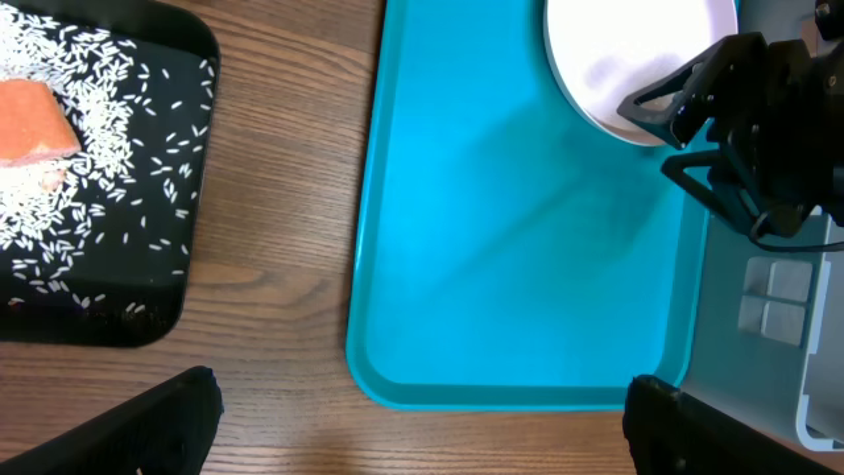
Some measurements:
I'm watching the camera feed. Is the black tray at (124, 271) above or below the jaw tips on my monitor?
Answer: The black tray at (124, 271) appears above the jaw tips in the frame.
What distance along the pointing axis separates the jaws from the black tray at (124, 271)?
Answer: Roughly 15.3 cm ahead of the tips.
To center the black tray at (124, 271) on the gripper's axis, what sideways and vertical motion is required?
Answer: It's 18.3 cm to the left and 6.0 cm down.
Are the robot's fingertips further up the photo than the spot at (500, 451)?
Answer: Yes.
